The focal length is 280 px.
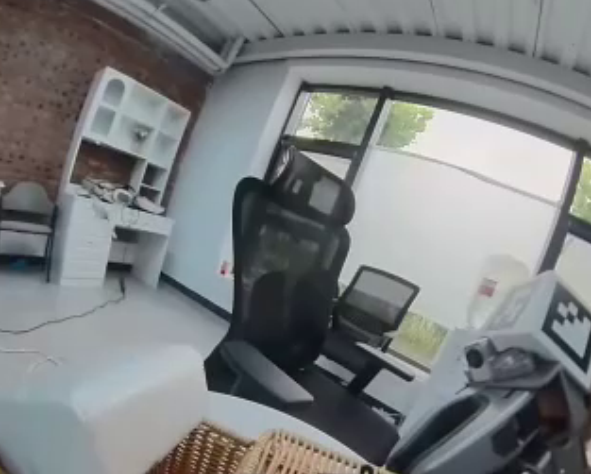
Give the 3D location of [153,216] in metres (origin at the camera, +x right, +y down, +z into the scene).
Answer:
(-1.359, -0.254, 2.670)

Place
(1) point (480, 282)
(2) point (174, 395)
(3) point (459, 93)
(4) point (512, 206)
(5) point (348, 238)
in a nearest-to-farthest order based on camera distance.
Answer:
(2) point (174, 395) → (5) point (348, 238) → (1) point (480, 282) → (4) point (512, 206) → (3) point (459, 93)

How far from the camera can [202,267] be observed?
290.8cm

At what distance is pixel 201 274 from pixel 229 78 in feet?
7.407

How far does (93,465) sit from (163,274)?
3471 millimetres

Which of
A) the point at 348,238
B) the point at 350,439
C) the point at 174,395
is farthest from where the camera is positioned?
the point at 348,238

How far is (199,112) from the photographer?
3.386m

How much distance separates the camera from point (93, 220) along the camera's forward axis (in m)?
2.169

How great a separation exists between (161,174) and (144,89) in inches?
34.45

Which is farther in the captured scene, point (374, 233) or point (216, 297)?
point (216, 297)

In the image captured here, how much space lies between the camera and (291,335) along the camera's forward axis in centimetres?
93.2

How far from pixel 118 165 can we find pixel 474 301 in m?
3.335

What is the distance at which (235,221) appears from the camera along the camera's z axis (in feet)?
2.658

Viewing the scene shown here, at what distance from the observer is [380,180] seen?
99.77 inches

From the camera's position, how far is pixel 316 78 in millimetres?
2910

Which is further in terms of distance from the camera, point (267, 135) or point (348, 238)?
point (267, 135)

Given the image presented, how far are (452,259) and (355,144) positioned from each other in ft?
4.408

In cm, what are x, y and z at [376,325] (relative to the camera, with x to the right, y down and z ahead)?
(55.5, 57.7, 181.0)

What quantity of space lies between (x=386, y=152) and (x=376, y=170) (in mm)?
192

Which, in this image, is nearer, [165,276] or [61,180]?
[61,180]

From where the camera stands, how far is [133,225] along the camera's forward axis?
2489mm

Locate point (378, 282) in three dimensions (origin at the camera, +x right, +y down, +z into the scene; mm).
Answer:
(602, 309, 2006)

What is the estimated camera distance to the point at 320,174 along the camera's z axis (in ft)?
3.274
